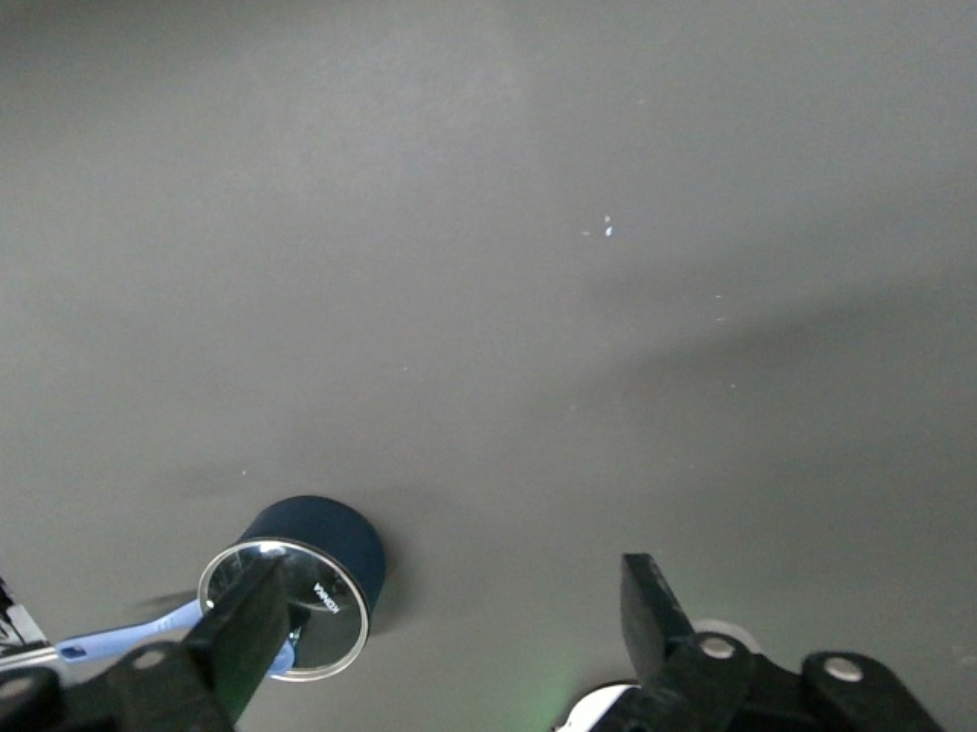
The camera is 52.2 cm above the tabletop.
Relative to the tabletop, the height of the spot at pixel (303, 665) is 8.9 cm.
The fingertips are 39.0 cm off the tabletop.
